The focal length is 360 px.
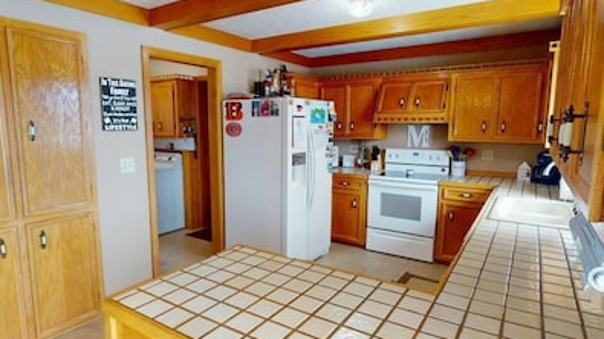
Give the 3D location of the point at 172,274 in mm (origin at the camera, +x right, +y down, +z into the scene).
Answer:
(-500, 400, 1357)

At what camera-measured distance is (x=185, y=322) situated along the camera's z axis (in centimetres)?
102

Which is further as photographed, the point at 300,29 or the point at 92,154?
the point at 300,29

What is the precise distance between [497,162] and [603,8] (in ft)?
12.1

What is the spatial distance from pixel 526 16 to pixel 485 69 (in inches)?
45.5

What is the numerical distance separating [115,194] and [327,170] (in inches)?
82.5

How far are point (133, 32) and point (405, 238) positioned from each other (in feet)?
10.4

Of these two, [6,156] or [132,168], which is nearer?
[6,156]

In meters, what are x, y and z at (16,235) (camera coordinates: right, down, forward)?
(-1.76, 0.41, 2.15)

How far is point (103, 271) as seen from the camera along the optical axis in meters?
2.65

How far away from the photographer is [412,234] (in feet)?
12.5

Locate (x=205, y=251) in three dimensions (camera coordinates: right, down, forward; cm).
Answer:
(-111, 93, 407)

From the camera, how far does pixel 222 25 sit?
324 cm

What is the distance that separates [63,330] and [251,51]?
116 inches

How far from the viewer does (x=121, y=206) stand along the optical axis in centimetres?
275

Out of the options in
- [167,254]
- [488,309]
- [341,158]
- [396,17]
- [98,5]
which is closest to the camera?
[488,309]

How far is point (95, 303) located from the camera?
2.60 metres

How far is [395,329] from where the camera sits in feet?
3.26

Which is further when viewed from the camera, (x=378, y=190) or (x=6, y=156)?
(x=378, y=190)

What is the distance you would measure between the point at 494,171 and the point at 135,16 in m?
3.80

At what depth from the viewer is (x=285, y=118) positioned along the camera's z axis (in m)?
3.23

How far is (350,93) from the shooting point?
4.44 meters

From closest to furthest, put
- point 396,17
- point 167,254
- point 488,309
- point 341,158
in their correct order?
point 488,309
point 396,17
point 167,254
point 341,158
